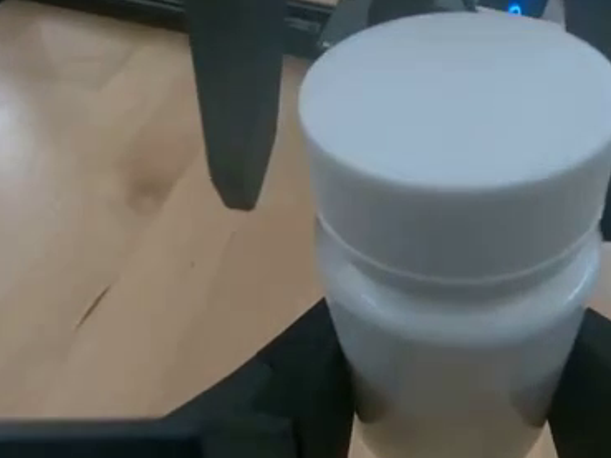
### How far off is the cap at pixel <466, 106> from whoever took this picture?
6.0 cm.

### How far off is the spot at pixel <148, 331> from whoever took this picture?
29.2 cm.

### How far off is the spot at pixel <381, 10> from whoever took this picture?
44.7 cm.

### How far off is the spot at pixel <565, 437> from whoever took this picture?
8.3 cm.

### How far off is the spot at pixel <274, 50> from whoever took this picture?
8.5 cm.

